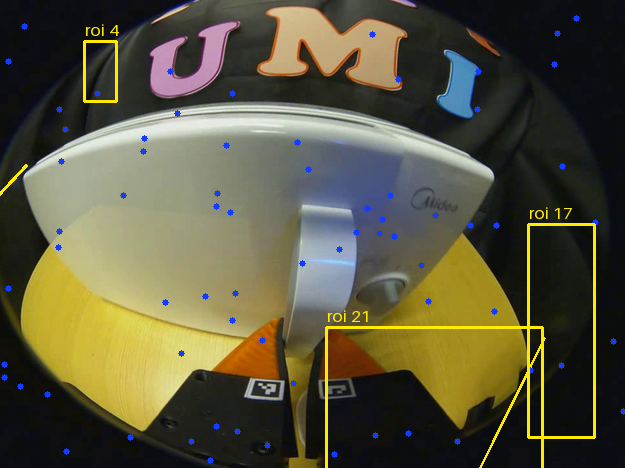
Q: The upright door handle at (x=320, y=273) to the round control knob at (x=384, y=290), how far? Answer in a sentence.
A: A string stretched from the upright door handle at (x=320, y=273) to the round control knob at (x=384, y=290) would measure 8.1 centimetres.
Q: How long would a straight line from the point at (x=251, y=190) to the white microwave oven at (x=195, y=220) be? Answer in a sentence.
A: The distance from the point at (x=251, y=190) to the white microwave oven at (x=195, y=220) is 3.3 centimetres.
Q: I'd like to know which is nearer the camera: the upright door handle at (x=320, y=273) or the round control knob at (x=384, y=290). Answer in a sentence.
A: Of the upright door handle at (x=320, y=273) and the round control knob at (x=384, y=290), the lower depth value goes to the upright door handle.
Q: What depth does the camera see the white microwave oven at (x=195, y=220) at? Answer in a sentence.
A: The white microwave oven at (x=195, y=220) appears at a camera distance of 8.3 centimetres.
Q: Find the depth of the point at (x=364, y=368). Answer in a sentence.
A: From the viewpoint of this photo, the point at (x=364, y=368) is 7.9 centimetres away.
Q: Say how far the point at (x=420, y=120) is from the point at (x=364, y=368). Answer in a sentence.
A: The segment joining the point at (x=420, y=120) and the point at (x=364, y=368) has a length of 61.7 centimetres.
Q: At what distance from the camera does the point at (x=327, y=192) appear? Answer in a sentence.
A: From the viewpoint of this photo, the point at (x=327, y=192) is 7.6 centimetres away.
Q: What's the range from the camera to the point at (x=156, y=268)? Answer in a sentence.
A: Looking through the camera, the point at (x=156, y=268) is about 11.0 centimetres away.
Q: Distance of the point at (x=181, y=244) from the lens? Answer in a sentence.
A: Seen from the camera, the point at (x=181, y=244) lies at a depth of 9.3 centimetres.
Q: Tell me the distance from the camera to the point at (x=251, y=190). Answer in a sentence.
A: The distance between the camera and the point at (x=251, y=190) comes out to 7.4 centimetres.
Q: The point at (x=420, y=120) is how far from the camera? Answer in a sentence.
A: The point at (x=420, y=120) lies at roughly 43.2 centimetres from the camera.
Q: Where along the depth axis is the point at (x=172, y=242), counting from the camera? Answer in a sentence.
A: In this image, the depth of the point at (x=172, y=242) is roughly 9.3 centimetres.
